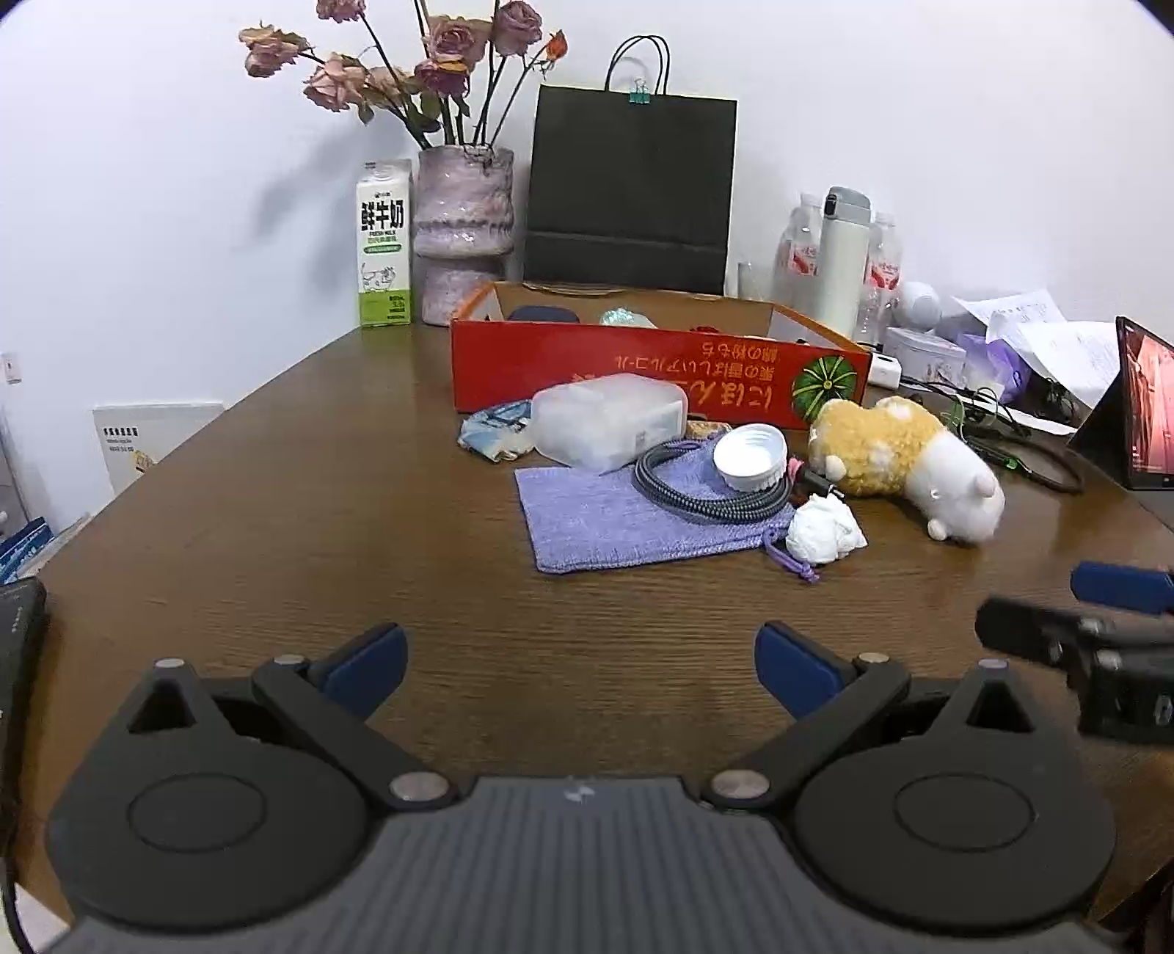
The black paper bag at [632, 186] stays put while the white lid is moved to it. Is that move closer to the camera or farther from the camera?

farther

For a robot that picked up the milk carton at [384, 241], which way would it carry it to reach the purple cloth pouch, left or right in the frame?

right

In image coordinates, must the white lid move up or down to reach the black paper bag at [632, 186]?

up

